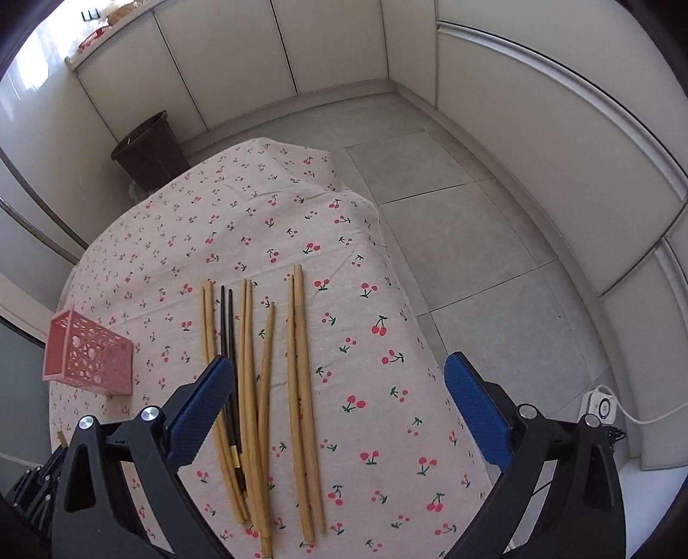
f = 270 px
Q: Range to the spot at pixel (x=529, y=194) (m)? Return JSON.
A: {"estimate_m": 0.474}
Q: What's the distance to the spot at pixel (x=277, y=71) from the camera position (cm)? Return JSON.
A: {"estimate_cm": 76.5}
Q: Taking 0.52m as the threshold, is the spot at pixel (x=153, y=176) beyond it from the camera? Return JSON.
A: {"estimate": true}
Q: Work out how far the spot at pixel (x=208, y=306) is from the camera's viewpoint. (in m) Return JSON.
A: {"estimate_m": 0.247}
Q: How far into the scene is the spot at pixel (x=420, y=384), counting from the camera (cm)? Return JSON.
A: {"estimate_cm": 18.8}
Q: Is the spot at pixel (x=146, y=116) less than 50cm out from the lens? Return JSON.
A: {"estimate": false}
